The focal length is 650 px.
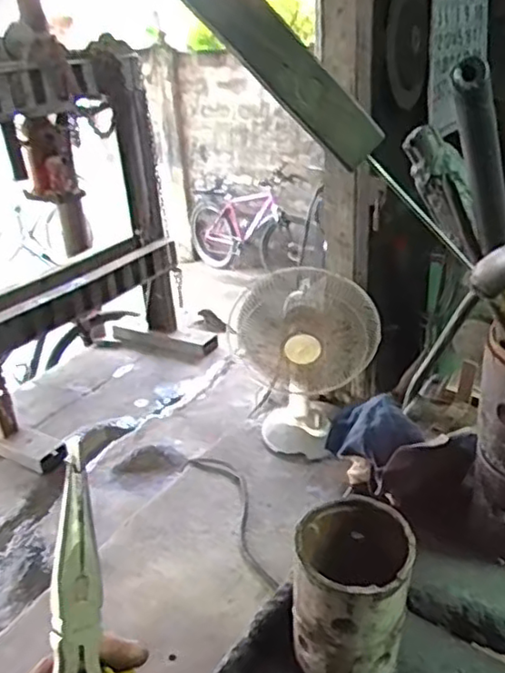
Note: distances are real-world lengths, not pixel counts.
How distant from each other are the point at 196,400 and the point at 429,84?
1618 mm

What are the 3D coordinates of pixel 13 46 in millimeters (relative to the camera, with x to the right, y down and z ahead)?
(-806, -975, 2300)

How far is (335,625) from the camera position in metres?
0.346

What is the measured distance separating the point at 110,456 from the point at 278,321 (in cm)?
107.1

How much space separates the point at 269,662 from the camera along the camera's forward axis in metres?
0.401

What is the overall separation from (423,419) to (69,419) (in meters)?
2.460

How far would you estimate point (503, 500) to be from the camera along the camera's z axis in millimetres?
436

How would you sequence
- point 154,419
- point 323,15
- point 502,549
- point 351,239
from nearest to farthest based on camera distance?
point 502,549 → point 323,15 → point 351,239 → point 154,419

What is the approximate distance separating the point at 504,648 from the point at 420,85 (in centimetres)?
191.8

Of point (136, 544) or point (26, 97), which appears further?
point (26, 97)

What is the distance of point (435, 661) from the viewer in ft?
1.307

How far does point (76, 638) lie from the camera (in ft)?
0.971

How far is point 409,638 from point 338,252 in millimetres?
1703

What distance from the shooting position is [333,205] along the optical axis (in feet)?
6.375

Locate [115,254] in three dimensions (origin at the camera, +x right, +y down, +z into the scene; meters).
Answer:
(-0.597, -0.354, 2.901)

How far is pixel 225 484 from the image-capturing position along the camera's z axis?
1898 mm

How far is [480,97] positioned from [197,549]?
160.0 cm

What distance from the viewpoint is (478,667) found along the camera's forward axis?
39.5cm

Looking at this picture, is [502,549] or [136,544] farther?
[136,544]

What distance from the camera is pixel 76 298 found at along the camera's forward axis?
270.7 centimetres

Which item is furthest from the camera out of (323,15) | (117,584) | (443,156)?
(323,15)

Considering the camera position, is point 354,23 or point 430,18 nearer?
point 354,23

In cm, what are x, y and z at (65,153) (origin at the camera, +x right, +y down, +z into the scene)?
(-72.7, -70.9, 262.3)
